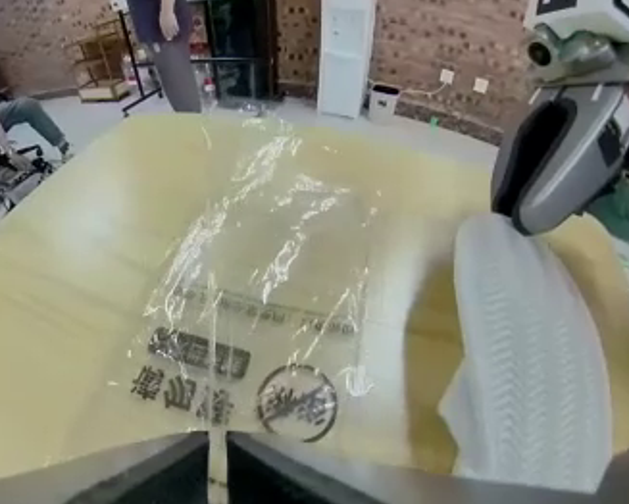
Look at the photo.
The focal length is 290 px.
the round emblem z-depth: 5.3 inches
